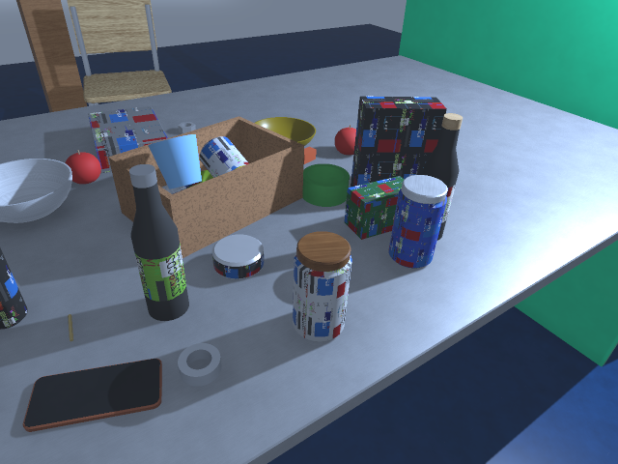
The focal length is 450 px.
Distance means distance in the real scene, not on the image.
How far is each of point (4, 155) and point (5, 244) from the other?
1.257ft

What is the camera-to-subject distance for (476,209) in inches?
37.34

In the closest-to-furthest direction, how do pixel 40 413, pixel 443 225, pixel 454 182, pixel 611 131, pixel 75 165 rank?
pixel 40 413, pixel 454 182, pixel 443 225, pixel 75 165, pixel 611 131

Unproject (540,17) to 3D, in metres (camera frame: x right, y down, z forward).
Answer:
(0.727, -0.672, 1.429)

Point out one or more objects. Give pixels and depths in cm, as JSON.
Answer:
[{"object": "jar", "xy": [321, 285], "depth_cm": 57.4}, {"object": "can", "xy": [238, 256], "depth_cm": 73.5}]

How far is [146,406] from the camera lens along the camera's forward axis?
54.1 cm

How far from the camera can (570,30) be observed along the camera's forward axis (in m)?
1.37

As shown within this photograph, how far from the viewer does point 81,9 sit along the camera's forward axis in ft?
7.97

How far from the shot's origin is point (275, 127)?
120.5 centimetres

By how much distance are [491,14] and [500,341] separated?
116.7 centimetres

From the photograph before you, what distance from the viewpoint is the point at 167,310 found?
652 millimetres

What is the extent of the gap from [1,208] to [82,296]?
23.6 cm

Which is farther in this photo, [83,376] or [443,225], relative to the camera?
[443,225]

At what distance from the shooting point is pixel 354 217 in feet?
2.77

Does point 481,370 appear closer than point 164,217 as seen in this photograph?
No

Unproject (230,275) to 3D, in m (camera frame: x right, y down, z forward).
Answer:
(-0.127, 0.071, 0.734)

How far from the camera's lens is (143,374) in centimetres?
57.7

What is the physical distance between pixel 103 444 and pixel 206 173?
0.56 meters
